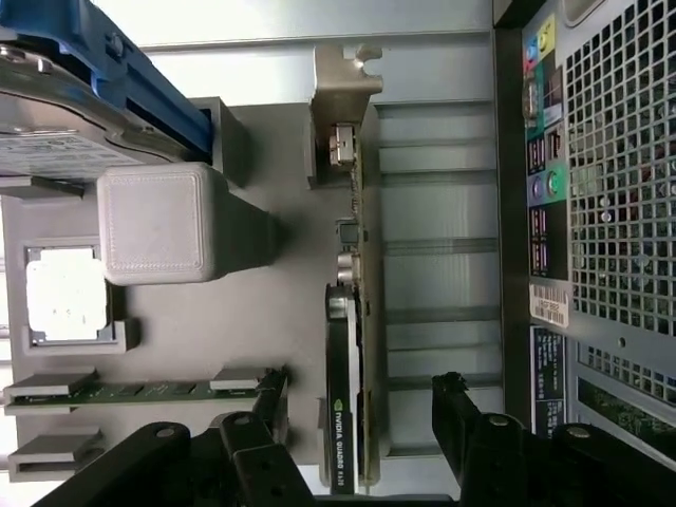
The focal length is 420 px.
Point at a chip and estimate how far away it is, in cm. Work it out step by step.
Position in the image: (66, 296)
Edges: (66, 247), (72, 342)
Size in pixels = sqrt((72 - 66)^2 + (342 - 247)^2) = 95 px
Real size ≈ 5.3 cm
Distance = focal length * real size / size in pixels = 420 * 5.3 / 95 = 23.4 cm
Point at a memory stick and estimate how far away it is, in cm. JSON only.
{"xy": [127, 390], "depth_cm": 22.7}
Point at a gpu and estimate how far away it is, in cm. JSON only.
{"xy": [352, 277], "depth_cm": 16.6}
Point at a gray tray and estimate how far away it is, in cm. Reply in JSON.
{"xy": [285, 317], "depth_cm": 24.1}
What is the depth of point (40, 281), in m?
0.225
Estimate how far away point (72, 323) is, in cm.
22.6
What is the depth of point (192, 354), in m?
0.241
